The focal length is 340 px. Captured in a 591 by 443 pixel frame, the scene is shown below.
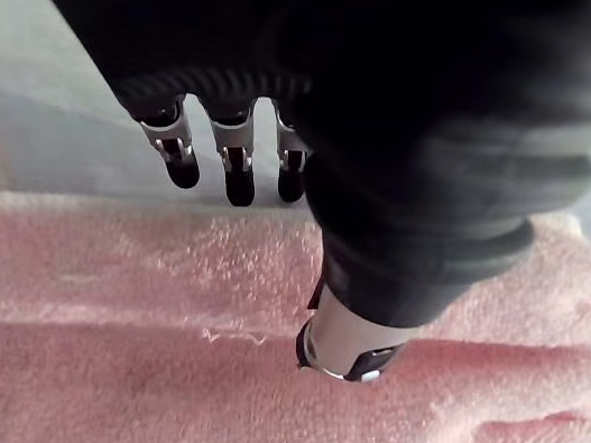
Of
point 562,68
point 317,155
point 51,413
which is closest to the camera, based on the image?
point 562,68

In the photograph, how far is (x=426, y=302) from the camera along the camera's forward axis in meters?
0.08

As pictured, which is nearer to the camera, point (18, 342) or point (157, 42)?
point (157, 42)

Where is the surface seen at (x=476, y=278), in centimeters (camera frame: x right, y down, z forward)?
(3.9, 1.2, 7.4)

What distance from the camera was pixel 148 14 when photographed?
0.06m

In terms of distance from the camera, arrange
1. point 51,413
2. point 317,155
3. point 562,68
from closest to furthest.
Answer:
point 562,68 < point 317,155 < point 51,413

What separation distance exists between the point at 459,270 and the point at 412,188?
2.4 centimetres

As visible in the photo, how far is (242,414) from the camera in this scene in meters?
0.12

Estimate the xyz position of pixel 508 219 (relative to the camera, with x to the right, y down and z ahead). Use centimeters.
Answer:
(3.9, 0.0, 6.5)

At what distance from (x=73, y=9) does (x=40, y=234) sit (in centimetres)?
9.9

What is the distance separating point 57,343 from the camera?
0.13 m

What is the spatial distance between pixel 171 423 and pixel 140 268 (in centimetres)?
5.8

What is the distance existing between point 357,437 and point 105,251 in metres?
0.12

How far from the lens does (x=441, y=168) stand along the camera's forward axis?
0.184ft

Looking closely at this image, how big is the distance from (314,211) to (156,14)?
0.157 ft

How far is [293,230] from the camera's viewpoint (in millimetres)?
136

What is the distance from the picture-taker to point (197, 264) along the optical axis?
0.13 m

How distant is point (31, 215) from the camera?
0.13 metres

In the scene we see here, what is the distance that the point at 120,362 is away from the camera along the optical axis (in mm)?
125

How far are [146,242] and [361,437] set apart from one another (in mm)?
109

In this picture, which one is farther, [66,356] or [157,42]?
[66,356]

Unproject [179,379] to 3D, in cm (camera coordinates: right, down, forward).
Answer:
(-4.4, 6.1, 12.5)

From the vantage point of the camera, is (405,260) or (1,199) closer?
(405,260)
